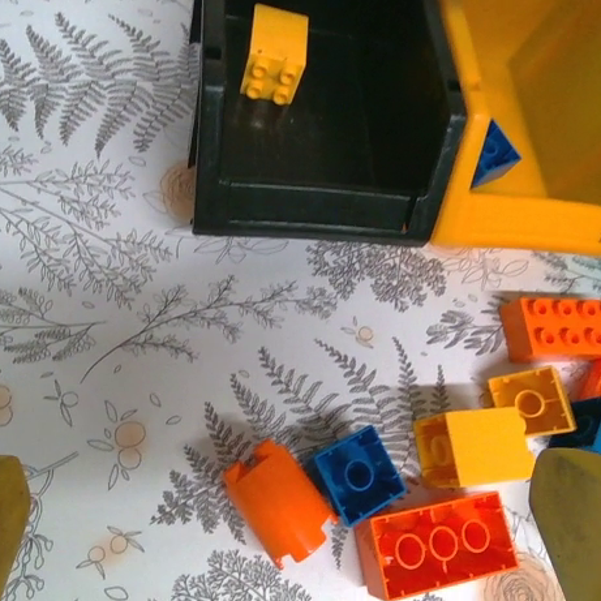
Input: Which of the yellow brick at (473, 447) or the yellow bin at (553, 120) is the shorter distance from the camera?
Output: the yellow brick
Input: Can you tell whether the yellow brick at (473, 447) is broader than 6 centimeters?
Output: no
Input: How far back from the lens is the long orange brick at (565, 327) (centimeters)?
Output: 27.2 centimeters
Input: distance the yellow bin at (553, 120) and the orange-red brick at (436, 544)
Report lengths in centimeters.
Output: 26.8 centimeters
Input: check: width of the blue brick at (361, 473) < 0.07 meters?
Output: yes
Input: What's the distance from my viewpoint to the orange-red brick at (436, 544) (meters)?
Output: 0.219 meters
